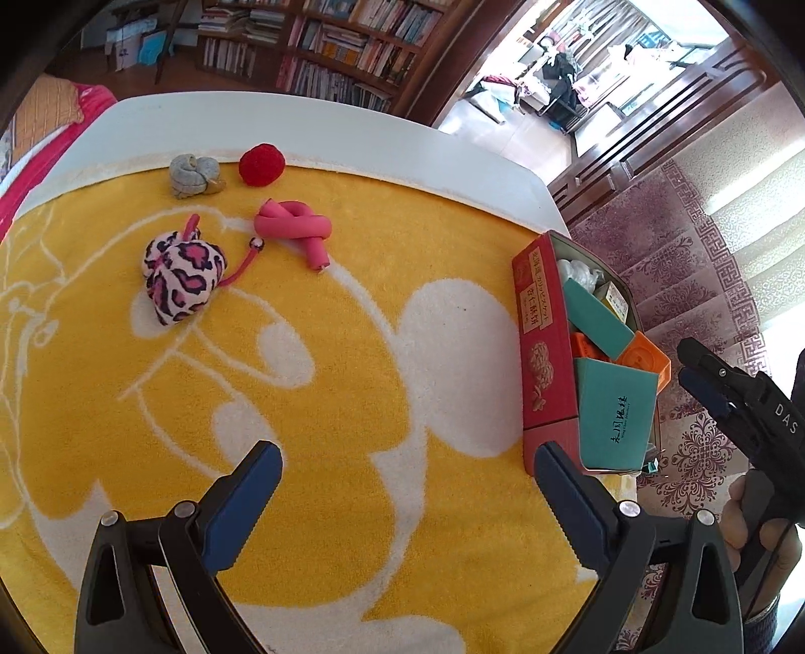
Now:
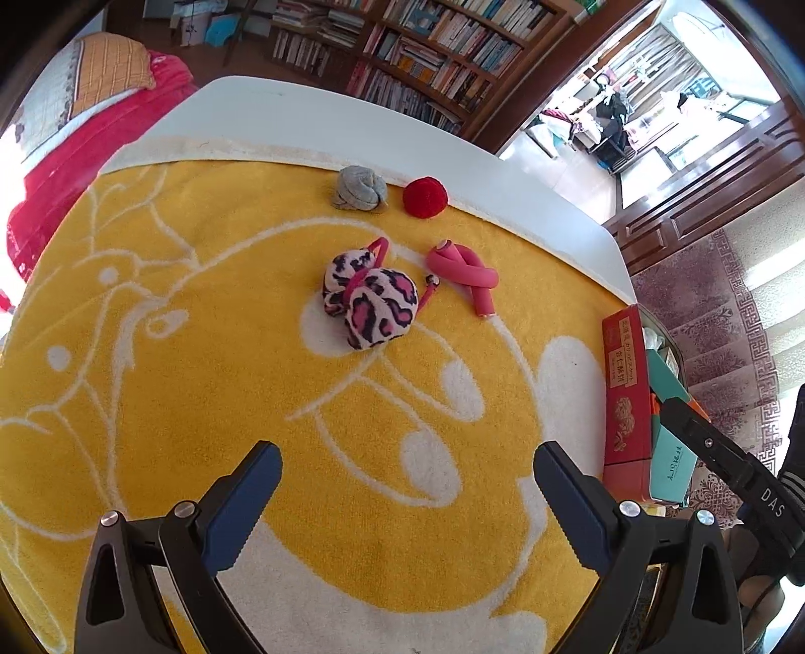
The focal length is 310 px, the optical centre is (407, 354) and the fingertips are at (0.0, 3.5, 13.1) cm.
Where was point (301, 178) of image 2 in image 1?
[152, 181]
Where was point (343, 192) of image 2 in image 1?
[173, 183]
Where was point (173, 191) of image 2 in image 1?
[56, 222]
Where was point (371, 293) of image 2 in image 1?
[163, 269]
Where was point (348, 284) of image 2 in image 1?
[155, 265]
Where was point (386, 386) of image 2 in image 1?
[198, 358]
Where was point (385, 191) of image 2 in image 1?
[212, 170]
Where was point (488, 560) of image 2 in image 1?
[341, 552]
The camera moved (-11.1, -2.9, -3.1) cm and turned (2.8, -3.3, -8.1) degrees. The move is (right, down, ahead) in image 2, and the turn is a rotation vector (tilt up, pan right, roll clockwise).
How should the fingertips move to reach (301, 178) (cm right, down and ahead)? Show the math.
Same point in image 1: (152, 181)
Lens distortion: too large to triangulate
Depth by eye ≈ 23.4 cm
Right of the camera ≈ -9.5 cm
Down from the camera ≈ -15.7 cm
From the fingertips = (right, down, depth) − fingertips = (-9.5, -15.7, 23.4) − (0.0, 3.5, 13.1) = (-9.5, -19.2, 10.3) cm
Would the fingertips close on that exact spot? no
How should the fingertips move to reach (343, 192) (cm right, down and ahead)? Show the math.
Same point in image 1: (173, 183)
Lens distortion: too large to triangulate
Depth by eye ≈ 21.7 cm
Right of the camera ≈ -5.0 cm
Down from the camera ≈ -12.7 cm
From the fingertips = (right, down, depth) − fingertips = (-5.0, -12.7, 21.7) − (0.0, 3.5, 13.1) = (-5.0, -16.2, 8.6) cm
Would the fingertips close on that exact spot? no
